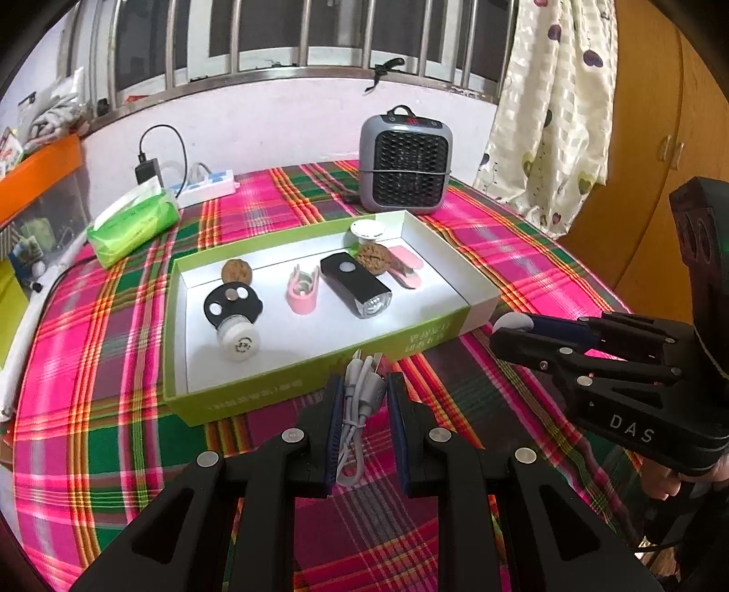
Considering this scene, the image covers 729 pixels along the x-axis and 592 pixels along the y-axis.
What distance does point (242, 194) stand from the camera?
1.302ft

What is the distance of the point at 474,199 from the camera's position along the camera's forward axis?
447 mm

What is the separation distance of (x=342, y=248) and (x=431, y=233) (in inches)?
3.58

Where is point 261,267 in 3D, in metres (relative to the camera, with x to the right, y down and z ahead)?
(-0.098, -0.040, 0.254)

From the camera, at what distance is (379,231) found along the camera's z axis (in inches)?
10.05

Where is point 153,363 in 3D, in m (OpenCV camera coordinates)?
(-0.163, 0.041, 0.170)

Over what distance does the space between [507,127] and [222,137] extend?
2.373 feet

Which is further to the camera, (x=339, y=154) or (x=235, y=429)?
(x=339, y=154)

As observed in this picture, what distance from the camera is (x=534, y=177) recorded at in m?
0.651

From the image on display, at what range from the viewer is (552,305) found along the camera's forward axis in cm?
25.1

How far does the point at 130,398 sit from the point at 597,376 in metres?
0.281

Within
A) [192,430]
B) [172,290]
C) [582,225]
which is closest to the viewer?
[192,430]

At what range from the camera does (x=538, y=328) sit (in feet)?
0.483

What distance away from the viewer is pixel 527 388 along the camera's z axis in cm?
18.1

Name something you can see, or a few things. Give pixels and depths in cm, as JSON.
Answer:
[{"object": "black bike light", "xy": [355, 284], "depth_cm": 21.4}, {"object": "grey heater", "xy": [405, 164], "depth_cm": 30.1}, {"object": "white cap", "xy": [367, 230], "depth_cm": 25.5}, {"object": "curtain", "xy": [551, 114], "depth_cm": 47.9}, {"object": "green tissue pack", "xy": [131, 226], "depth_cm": 26.2}, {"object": "pink clip", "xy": [406, 266], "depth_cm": 23.4}]

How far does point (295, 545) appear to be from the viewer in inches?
4.08

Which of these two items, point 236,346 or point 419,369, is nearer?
point 236,346

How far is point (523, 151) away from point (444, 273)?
631 mm
